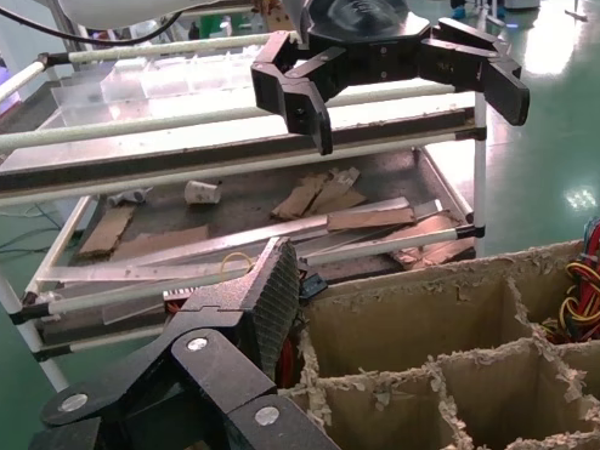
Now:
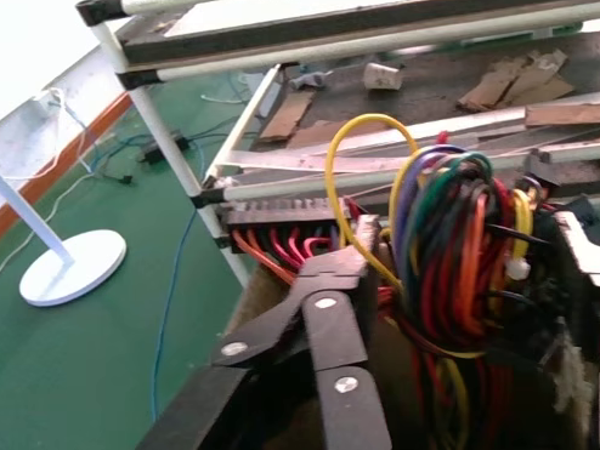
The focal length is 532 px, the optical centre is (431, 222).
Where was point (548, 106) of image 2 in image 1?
[345, 213]
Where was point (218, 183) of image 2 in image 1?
[39, 299]
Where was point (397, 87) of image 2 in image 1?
[216, 201]
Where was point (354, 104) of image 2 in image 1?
[175, 218]
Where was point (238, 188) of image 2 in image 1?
[62, 301]
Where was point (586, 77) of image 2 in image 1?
[374, 188]
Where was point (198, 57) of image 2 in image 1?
[33, 188]
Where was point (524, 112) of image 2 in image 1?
[326, 219]
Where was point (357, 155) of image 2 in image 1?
[183, 263]
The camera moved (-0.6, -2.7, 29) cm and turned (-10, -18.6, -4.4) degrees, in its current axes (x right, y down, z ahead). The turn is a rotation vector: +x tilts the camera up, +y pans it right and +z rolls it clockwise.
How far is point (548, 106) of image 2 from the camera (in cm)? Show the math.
Same point in image 1: (345, 213)
Lens distortion: small
With the camera's turn undone = (345, 213) rotated by (10, 18.6, 4.4) degrees = (524, 118)
Shift in x = 524 - 548 = -24 px
Pixels from centre = 524 - 431 = 93 px
Depth = (focal length · move right - pixels from centre · move ahead) / shift = (532 · (-0.6) - 93 · 29) / (-24) = (-319.2 - 2697) / (-24) = -3016.2 / (-24) = 125.7 cm
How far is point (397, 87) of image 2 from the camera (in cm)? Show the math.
Same point in image 1: (216, 201)
Lens distortion: small
With the camera's turn undone = (216, 201) rotated by (10, 18.6, 4.4) degrees = (402, 101)
Shift in y = 101 - 87 = 14 px
Pixels from centre = 101 - 222 = -121 px
Depth = (focal length · move down - pixels from centre · move ahead) / shift = (532 · (-2.7) - (-121) · 29) / 14 = (-1436.4 - (-3509)) / 14 = 2072.6 / 14 = 148.0 cm
